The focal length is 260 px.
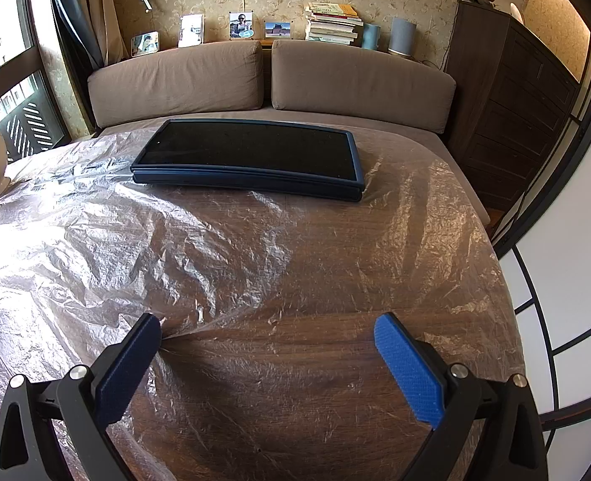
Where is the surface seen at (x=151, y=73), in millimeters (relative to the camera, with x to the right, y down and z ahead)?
(-647, -793, 879)

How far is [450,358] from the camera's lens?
0.328 ft

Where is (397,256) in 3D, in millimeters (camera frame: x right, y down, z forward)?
(56, 8, 134)

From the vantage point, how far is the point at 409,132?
110.8cm

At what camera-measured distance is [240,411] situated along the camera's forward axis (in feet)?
0.272

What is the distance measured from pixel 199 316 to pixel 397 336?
8.4cm

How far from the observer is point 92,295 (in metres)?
0.103

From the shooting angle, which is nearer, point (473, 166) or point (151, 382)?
point (151, 382)

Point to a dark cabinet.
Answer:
(510, 111)

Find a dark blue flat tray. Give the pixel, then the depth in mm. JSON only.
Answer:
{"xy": [250, 157], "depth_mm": 150}

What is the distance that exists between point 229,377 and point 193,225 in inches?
3.27

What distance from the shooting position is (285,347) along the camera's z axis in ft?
0.332

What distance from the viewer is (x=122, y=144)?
18.5cm

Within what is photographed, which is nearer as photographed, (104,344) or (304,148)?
(104,344)

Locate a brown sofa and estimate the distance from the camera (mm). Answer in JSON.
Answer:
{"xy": [311, 77], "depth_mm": 975}

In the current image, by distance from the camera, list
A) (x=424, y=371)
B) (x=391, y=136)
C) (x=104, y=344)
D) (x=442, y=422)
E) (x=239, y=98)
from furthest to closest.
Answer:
(x=239, y=98) → (x=391, y=136) → (x=104, y=344) → (x=424, y=371) → (x=442, y=422)

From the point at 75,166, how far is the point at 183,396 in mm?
224

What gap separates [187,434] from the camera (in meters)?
0.074

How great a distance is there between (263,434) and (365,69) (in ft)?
4.084

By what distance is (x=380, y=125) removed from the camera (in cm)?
110.7
